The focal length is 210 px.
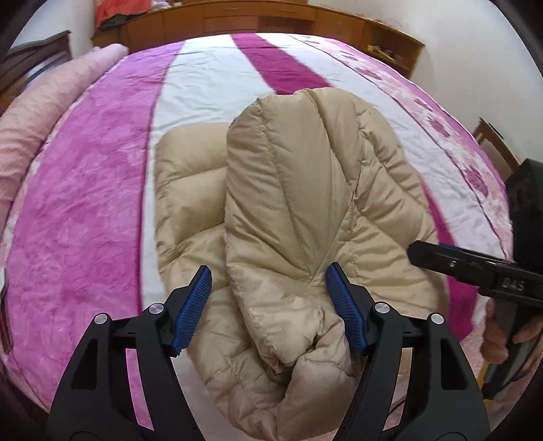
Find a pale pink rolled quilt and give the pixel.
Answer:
(40, 118)

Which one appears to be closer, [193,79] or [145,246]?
[145,246]

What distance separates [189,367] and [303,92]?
9.69 inches

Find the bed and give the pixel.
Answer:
(85,203)

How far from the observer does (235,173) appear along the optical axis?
12.2cm

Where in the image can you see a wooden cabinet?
[271, 17]

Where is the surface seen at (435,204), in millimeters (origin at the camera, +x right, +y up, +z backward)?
(300, 22, -282)

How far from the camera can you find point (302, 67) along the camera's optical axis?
0.548 metres

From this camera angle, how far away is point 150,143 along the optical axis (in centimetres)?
31.7

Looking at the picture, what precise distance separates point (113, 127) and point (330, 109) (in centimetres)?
47.0

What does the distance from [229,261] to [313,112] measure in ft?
0.359

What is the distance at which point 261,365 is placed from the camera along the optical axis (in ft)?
0.282

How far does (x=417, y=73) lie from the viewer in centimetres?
125.0

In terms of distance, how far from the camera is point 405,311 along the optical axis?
0.107 metres

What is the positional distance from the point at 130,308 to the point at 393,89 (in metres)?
0.921

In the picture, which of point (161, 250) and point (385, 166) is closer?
point (161, 250)

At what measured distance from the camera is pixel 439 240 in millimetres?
246

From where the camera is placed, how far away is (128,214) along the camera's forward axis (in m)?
0.240

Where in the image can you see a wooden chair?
(495, 142)

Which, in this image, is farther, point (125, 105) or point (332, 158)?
point (125, 105)

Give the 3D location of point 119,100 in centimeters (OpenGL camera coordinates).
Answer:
(-43.6, 34.1, -41.4)
